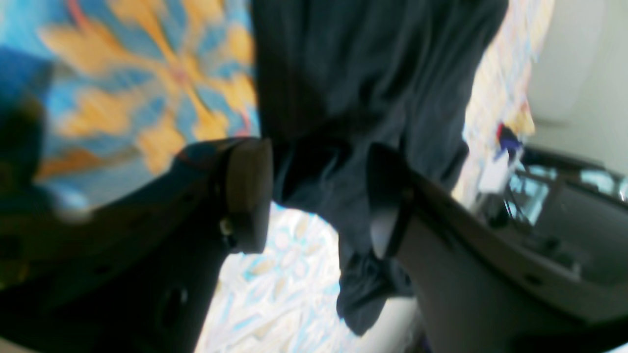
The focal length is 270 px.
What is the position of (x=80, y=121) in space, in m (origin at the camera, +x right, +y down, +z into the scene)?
(-0.072, -0.017, 0.082)

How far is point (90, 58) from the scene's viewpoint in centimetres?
7.9

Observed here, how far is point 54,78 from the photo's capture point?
7.5 cm

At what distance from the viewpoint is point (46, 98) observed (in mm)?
75

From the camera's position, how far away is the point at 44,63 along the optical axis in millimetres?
72

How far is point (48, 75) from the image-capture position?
0.241 ft

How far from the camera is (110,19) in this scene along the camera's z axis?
3.10 inches

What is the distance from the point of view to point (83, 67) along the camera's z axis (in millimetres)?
78

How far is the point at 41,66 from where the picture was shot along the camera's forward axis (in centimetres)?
7.2

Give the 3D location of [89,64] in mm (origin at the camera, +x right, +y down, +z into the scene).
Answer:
(-67, -33, 79)

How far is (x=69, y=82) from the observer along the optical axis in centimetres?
7.7
